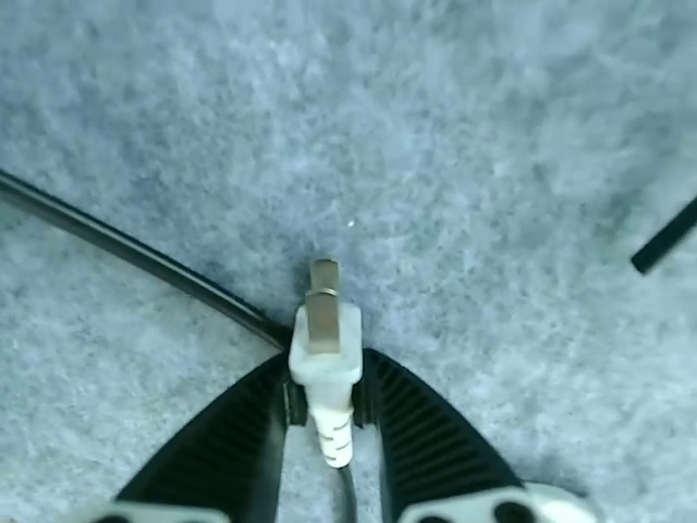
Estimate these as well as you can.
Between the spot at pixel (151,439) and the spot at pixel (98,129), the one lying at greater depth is the spot at pixel (151,439).
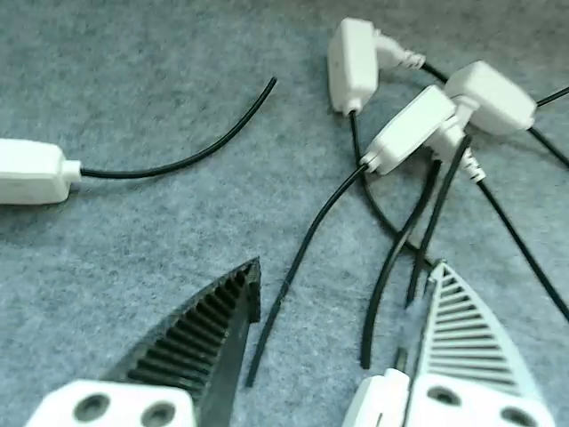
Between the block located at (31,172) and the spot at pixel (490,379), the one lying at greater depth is the block located at (31,172).
